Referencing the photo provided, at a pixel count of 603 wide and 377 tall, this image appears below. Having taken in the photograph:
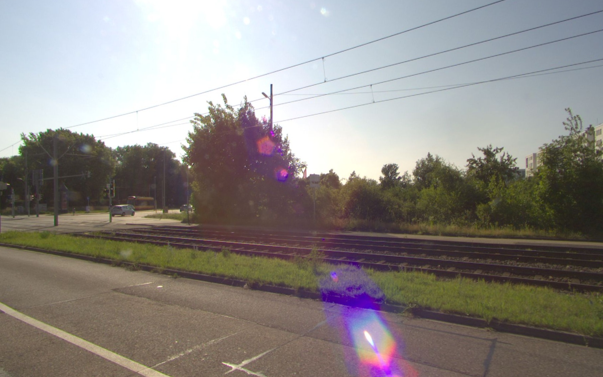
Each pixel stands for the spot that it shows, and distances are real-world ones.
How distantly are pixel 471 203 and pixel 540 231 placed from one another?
190 inches

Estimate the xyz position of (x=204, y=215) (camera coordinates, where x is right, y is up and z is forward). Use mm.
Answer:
(-8757, -2304, 31546)

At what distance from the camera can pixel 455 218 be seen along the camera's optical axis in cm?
2149

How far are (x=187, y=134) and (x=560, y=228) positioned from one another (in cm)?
2825

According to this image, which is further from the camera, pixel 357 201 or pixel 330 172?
pixel 330 172

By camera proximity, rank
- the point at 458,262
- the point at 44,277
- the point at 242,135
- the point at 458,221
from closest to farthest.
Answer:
the point at 44,277
the point at 458,262
the point at 458,221
the point at 242,135

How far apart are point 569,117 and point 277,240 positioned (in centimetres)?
1497

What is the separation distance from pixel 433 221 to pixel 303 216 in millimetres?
9988

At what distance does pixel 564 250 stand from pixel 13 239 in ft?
70.0

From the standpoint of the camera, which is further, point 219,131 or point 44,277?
point 219,131

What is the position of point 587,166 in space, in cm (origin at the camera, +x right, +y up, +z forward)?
(1331, 100, 1634)

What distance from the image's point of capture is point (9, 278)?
7.13 meters

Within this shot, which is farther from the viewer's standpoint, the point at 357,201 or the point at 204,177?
the point at 204,177

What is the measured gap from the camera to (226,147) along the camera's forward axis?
97.4ft

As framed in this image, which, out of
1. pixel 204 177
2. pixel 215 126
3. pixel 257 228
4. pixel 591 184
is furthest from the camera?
pixel 204 177

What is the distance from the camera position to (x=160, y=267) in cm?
836

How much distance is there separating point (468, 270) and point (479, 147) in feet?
104

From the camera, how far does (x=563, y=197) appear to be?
1715cm

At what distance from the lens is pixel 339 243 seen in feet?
50.9

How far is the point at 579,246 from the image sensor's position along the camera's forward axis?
505 inches

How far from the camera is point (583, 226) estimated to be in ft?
54.7

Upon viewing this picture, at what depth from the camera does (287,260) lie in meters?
10.8

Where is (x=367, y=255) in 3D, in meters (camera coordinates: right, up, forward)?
(2.07, -2.01, 10.92)
